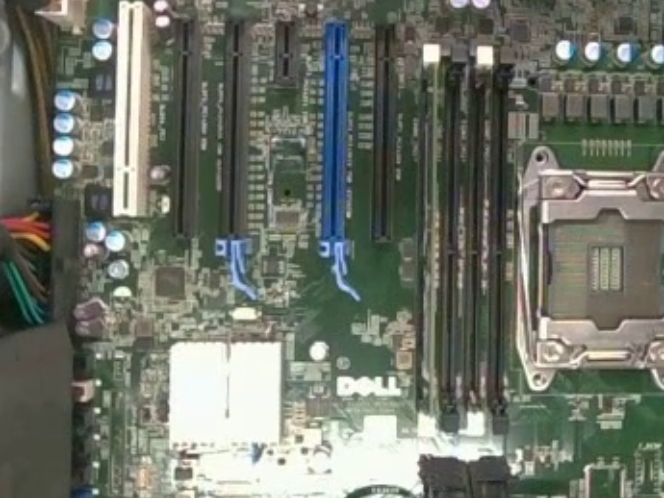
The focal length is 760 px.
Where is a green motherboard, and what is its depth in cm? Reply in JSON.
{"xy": [351, 139], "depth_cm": 32.2}
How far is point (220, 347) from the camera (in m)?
0.31
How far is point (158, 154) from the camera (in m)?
0.32
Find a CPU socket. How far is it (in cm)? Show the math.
Location: (609, 293)
Edges: (608, 367), (611, 171)
Apparent size = √((611 - 608)² + (367 - 171)²) = 196 px
Real size ≈ 8.4 cm
Depth = focal length · real size / apparent size = 760 · 8.4 / 196 = 32.6 cm
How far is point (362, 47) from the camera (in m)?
0.32
